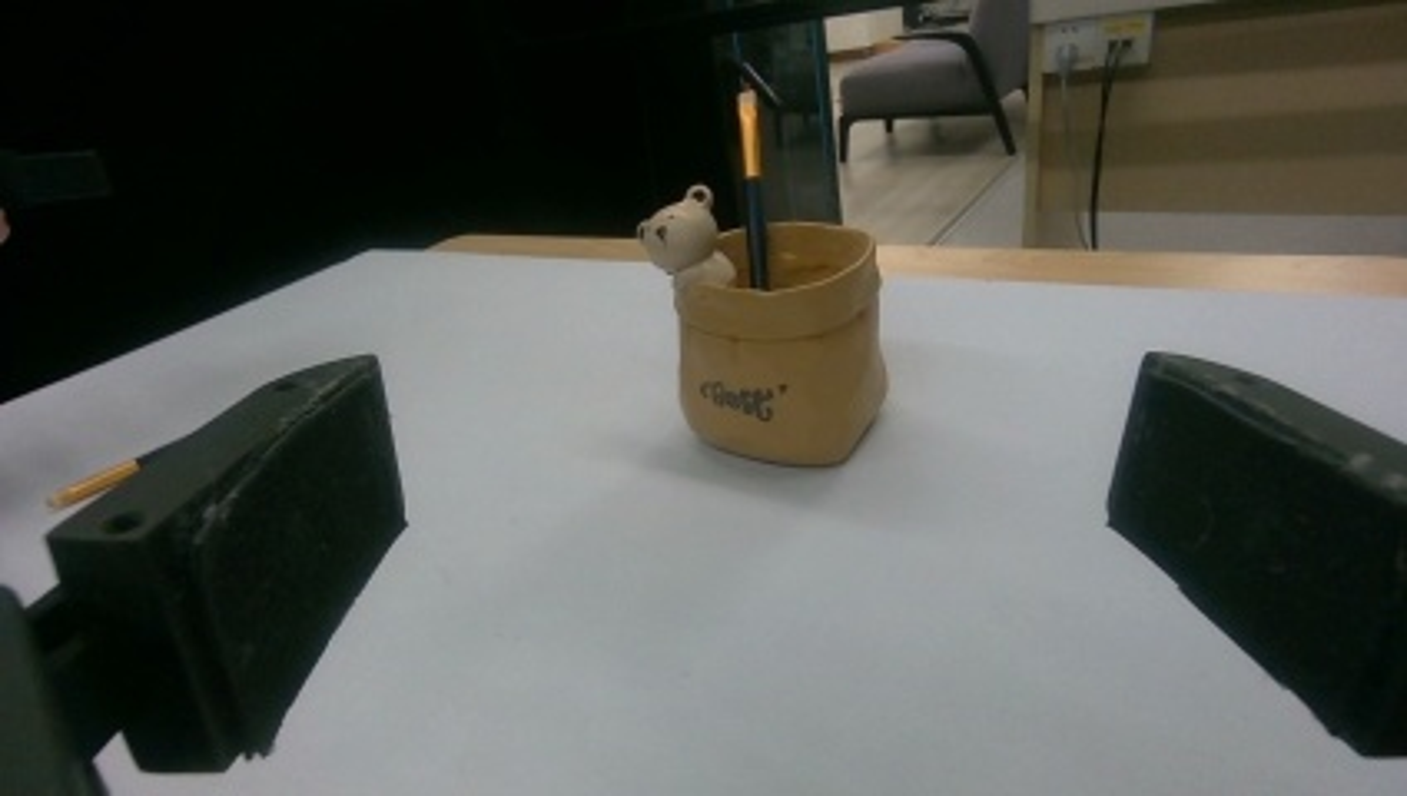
gripper opening for the holder: 2.9 inches
range to the pen: 11.8 inches
the office chair vs the holder nearer camera: The holder
the holder at (781,349) to the pen at (751,190) dist: 3.2 inches
